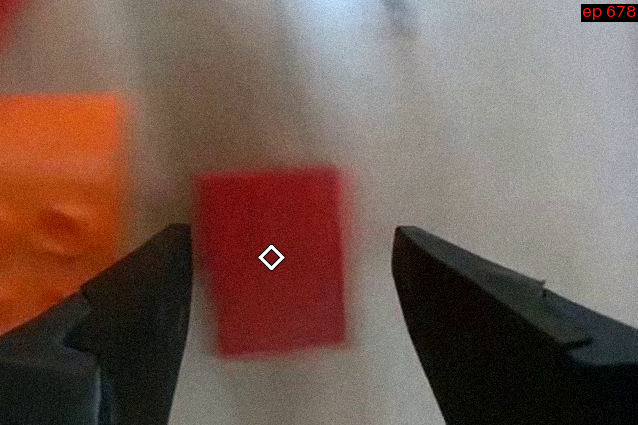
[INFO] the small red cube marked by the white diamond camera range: 4.2 inches.
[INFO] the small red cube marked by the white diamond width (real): 1.2 inches.
